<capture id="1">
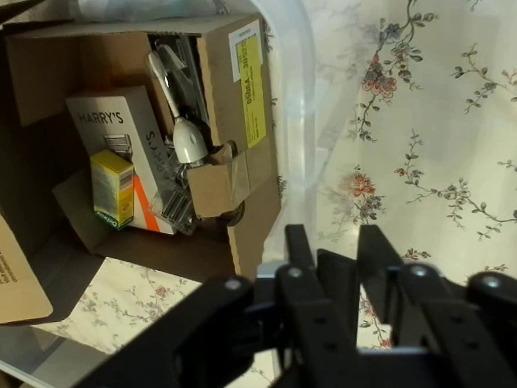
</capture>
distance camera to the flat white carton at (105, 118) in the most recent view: 52.0 centimetres
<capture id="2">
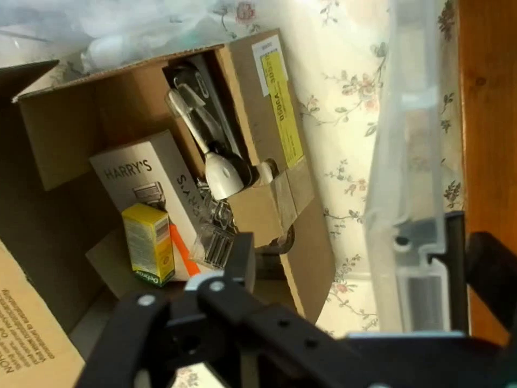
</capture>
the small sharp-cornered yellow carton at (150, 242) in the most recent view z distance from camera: 43.5 centimetres
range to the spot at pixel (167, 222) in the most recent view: 44.2 centimetres
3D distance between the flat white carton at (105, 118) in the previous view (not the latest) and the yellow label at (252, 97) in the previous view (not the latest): 20.1 centimetres
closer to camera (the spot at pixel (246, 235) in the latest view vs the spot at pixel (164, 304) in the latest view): the spot at pixel (164, 304) in the latest view
